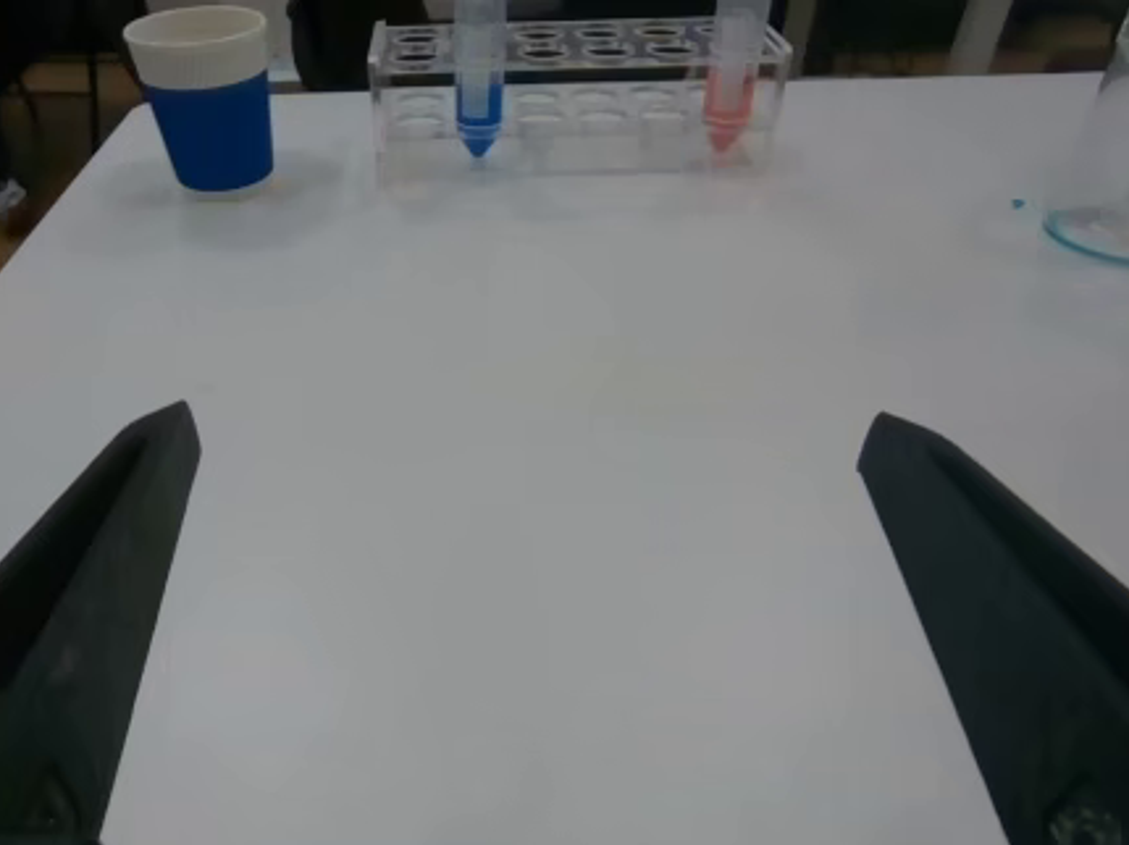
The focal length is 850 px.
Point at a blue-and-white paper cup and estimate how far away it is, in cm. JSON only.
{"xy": [198, 48], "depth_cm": 43.5}
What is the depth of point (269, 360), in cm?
38.2
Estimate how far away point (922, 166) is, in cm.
51.5
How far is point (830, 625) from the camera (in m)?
0.27
